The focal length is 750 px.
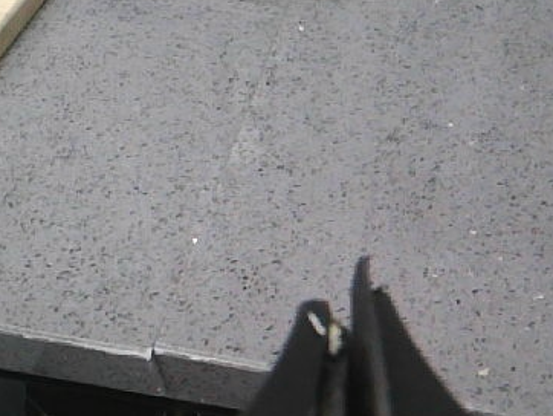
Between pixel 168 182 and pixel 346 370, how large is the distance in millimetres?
303

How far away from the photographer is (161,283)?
1.166 feet

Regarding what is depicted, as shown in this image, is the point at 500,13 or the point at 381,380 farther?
the point at 500,13

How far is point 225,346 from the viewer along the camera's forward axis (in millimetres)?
334

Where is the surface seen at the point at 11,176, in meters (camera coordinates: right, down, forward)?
(-0.137, -0.017, 0.403)

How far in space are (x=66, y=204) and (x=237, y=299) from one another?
0.348 feet

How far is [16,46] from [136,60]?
0.077 meters

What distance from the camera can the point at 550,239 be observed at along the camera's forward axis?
35.6 cm

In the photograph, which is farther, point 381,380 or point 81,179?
point 81,179

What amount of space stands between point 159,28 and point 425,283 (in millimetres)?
239

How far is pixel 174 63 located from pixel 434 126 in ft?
0.519

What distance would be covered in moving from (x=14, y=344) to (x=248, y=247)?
111 millimetres

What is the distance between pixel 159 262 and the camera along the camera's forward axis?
363mm

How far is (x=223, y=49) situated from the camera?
1.485 feet

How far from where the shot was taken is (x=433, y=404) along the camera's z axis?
0.083 metres

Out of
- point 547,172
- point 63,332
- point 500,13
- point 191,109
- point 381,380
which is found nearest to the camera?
point 381,380

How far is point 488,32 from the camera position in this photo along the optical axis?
0.453 m

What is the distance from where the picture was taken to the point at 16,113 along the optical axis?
16.95 inches

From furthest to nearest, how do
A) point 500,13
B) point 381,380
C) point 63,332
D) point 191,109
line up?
point 500,13, point 191,109, point 63,332, point 381,380

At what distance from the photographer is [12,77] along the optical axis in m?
0.450

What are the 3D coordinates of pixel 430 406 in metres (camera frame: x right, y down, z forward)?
(0.017, 0.021, 0.082)

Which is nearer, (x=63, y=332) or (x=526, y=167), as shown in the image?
(x=63, y=332)

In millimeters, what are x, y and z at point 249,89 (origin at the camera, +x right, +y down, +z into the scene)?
(-15, -68, 430)
